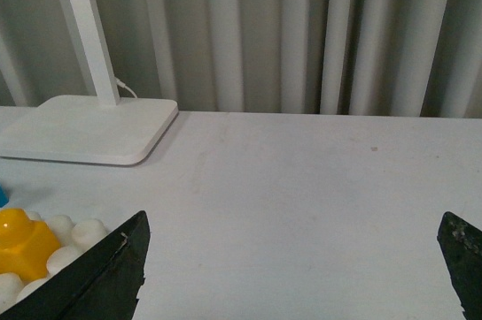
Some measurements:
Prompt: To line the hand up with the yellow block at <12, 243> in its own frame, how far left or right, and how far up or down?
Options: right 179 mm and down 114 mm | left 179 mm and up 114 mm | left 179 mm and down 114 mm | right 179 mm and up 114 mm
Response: left 179 mm and down 114 mm

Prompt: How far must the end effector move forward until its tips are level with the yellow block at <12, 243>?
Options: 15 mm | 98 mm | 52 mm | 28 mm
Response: 98 mm

